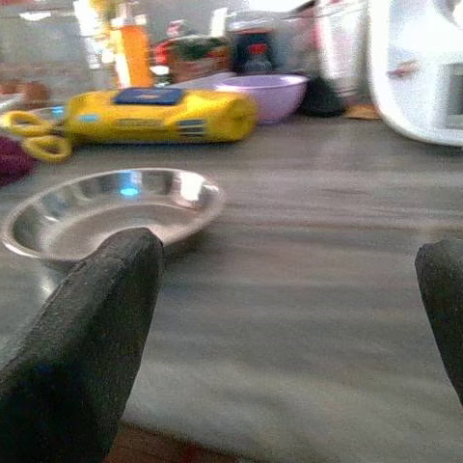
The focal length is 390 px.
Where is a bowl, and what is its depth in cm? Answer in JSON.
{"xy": [103, 211], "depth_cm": 33.0}
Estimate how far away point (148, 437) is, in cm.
17.4
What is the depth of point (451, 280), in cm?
8.4
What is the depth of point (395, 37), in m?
0.485
